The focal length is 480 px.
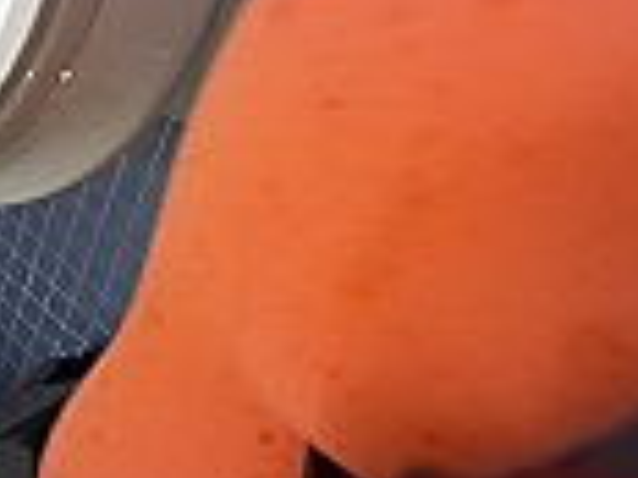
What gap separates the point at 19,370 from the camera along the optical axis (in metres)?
0.848

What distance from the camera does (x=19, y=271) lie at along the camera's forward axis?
2.692 ft

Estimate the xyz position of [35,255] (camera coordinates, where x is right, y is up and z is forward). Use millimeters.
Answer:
(-501, -29, 800)

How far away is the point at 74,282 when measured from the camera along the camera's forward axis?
0.774 m

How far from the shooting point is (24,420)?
1.628 ft

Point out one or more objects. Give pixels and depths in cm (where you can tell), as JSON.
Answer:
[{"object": "orange-red sponge", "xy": [464, 217]}, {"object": "blue tiled floor", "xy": [24, 288], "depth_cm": 81.9}, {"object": "bowl", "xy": [52, 107]}]

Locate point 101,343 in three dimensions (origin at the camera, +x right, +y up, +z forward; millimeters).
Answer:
(-361, -174, 763)

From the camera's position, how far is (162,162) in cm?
68.0

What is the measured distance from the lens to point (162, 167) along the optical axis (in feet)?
2.234

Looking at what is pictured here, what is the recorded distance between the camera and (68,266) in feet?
2.539

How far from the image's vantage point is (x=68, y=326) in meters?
0.790
